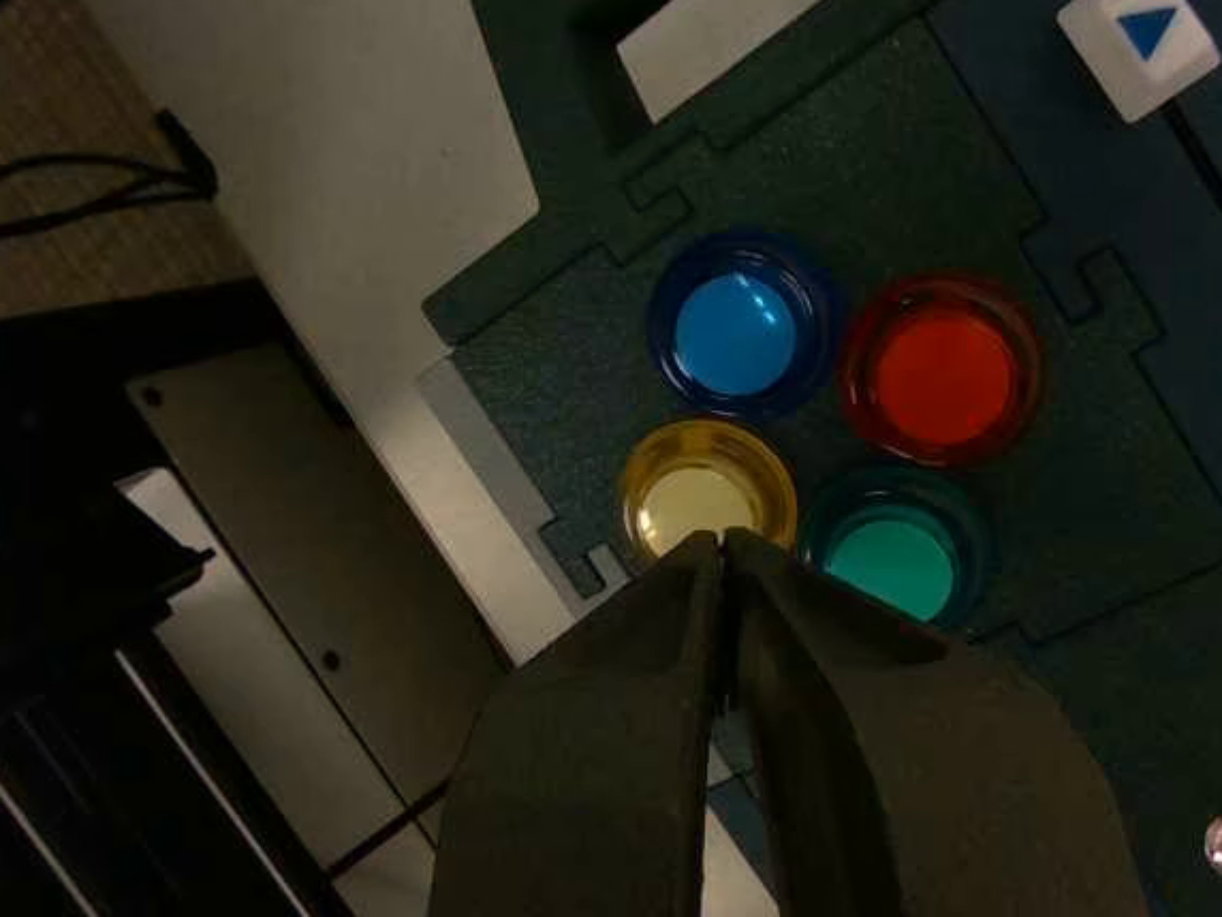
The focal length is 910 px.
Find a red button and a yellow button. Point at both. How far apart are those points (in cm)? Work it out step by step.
Red button: at (938, 368), depth ≈ 14.1 cm
Yellow button: at (708, 486), depth ≈ 15.7 cm
Gap across the image ≈ 4.0 cm
Depth gap = 15.7 − 14.1 = 1.6 cm
Distance = √(gap across the image² + depth gap²) = √(4.0² + 1.6²) = 4.3 cm
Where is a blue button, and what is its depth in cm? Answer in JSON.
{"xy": [738, 330], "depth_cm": 14.8}
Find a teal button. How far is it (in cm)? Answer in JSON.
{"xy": [891, 561], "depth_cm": 15.0}
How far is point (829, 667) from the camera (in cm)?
8.8
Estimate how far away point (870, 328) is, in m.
0.146
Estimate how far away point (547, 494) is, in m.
0.170
